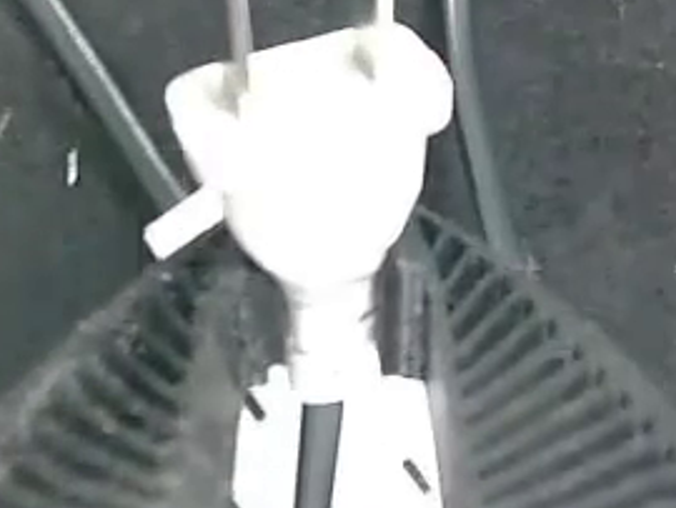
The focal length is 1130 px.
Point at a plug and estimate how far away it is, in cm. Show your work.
Location: (304, 136)
Endpoints: (169, 107), (422, 179)
Apparent size = √((422 - 169)² + (179 - 107)²) = 263 px
True size ≈ 2.7 cm
Distance from the camera = focal length · true size / apparent size = 1130 · 2.7 / 263 = 11.6 cm
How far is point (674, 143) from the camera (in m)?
0.179
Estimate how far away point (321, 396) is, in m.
0.121
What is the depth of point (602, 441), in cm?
9.2
